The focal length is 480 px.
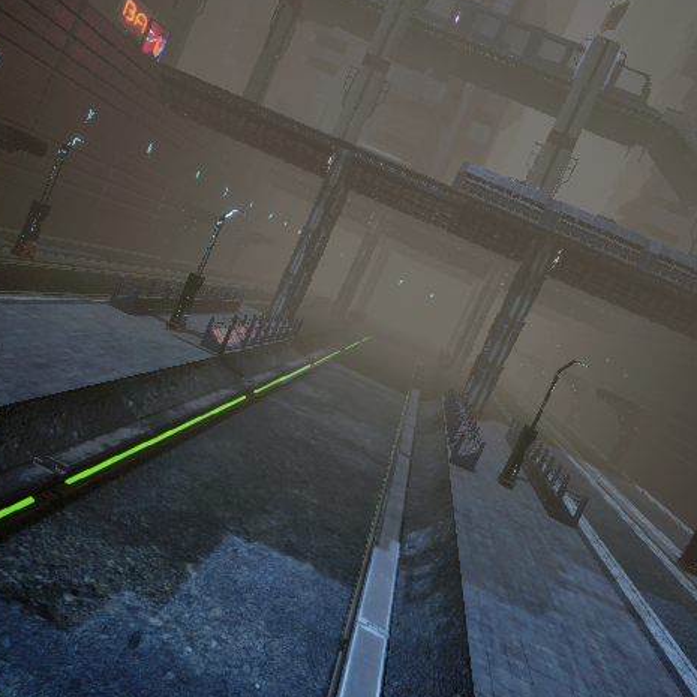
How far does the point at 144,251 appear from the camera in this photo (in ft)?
124

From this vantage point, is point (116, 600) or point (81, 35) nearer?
point (116, 600)

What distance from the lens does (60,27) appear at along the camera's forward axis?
23.2 metres

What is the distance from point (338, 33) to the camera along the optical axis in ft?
180

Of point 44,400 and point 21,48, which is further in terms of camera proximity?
point 21,48

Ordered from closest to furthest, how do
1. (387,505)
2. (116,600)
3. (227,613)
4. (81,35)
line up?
(116,600) < (227,613) < (387,505) < (81,35)

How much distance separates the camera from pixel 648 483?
3090cm

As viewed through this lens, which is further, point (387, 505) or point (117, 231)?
point (117, 231)

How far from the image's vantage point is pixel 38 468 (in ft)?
30.9

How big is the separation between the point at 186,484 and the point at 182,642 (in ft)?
15.0

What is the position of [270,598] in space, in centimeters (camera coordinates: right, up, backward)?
(-144, -474, -964)

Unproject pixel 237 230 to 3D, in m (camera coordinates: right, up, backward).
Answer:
(-11.28, 12.41, -50.09)

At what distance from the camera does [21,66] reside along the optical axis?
22.7 meters

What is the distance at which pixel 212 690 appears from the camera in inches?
293

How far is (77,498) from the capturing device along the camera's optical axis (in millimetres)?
10226

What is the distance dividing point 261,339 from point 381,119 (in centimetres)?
3813

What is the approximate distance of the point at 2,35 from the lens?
21092 millimetres

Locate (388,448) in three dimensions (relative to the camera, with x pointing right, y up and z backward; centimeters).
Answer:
(183, -428, -2099)

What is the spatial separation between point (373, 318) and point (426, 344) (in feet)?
31.0

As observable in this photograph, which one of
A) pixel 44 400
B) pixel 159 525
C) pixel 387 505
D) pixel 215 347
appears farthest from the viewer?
pixel 215 347

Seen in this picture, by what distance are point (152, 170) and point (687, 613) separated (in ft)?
123

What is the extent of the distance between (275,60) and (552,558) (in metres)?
36.9

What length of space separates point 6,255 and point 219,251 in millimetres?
28888
